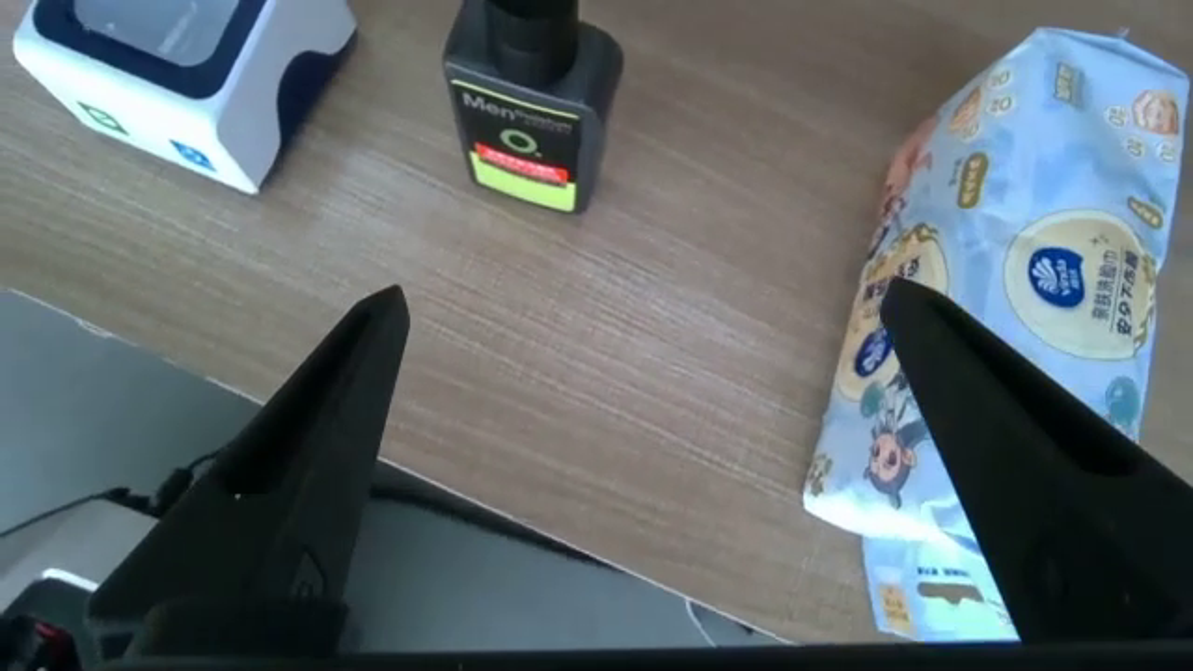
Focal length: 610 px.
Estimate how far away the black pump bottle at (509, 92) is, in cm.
23.5
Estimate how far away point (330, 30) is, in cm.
30.8
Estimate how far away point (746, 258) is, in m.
0.33
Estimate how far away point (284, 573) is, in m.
0.07
